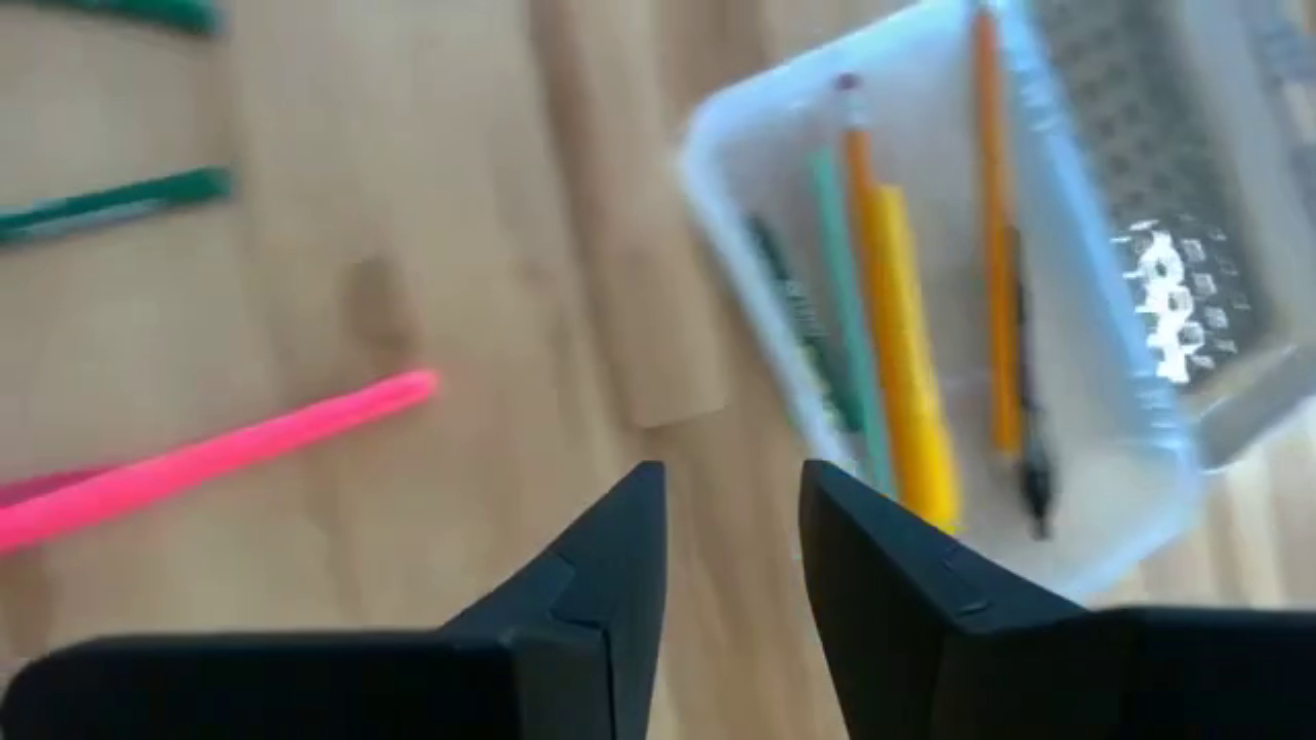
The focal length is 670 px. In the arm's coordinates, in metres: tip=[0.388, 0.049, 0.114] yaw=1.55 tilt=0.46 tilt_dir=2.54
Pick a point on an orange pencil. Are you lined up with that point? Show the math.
Orange pencil: at (994, 177)
Spot straight below the gripper: (607, 431)
Error right in the picture ≈ 0.157 m
Error up in the picture ≈ 0.099 m
Picture right, in the arm's axes = (cos(yaw), sin(yaw)) = (cos(1.55), sin(1.55)) = (0.021, 1.000)
Picture up, in the arm's axes = (-sin(yaw), cos(yaw)) = (-1.000, 0.021)
Move = error right × picture right + error up × picture up = 0.157 × (0.021, 1.000) + 0.099 × (-1.000, 0.021) = (-0.096, 0.159) m
Target = tip + move = (0.388, 0.049) + (-0.096, 0.159) = (0.292, 0.208) m
Distance to move = √((-0.096)² + 0.159²) = 0.186 m
Lined up (within 0.02 m)? 0.186 ≥ 0.02, so no
